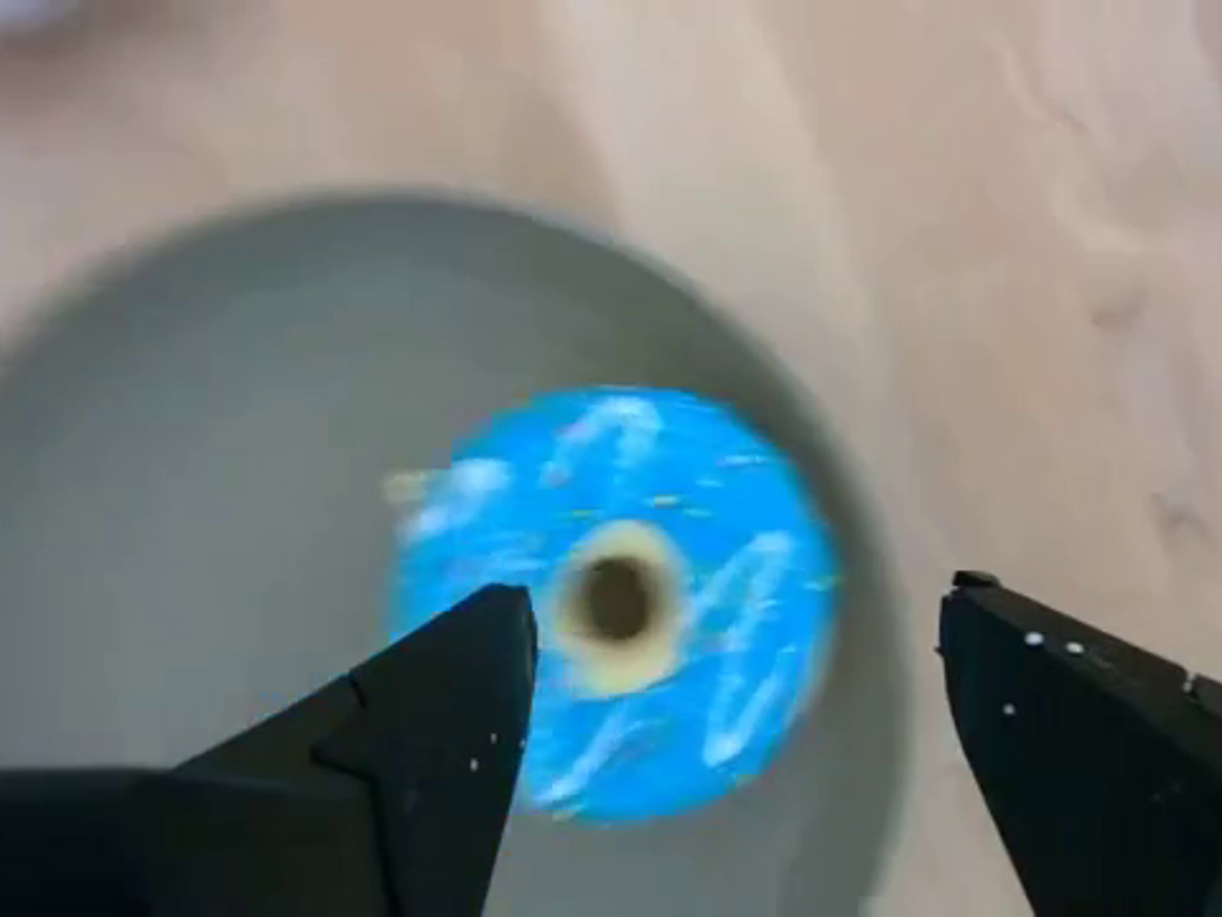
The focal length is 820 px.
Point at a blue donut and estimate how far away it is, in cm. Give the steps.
Location: (599, 457)
Opposite edges: (489, 423), (763, 768)
Size in the image = sqrt((763 - 489)^2 + (768 - 423)^2) = 441 px
Actual size: about 7.7 cm
Depth = focal length * actual size / size in the image = 820 * 7.7 / 441 = 14.3 cm
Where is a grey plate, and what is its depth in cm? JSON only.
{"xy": [136, 574], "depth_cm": 16.1}
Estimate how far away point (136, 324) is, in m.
0.167
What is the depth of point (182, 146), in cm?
16.8
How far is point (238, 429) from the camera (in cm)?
16.3
